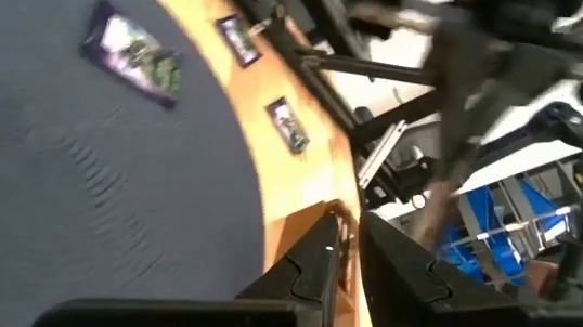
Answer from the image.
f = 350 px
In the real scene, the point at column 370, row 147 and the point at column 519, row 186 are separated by 341.2cm, point to point.
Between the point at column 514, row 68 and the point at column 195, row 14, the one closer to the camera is the point at column 514, row 68.
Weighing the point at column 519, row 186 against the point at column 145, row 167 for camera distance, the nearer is the point at column 145, row 167.
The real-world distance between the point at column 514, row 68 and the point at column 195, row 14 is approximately 32.6cm.
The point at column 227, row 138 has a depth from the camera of 34.6cm.
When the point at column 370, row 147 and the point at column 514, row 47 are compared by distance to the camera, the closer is the point at column 514, row 47.
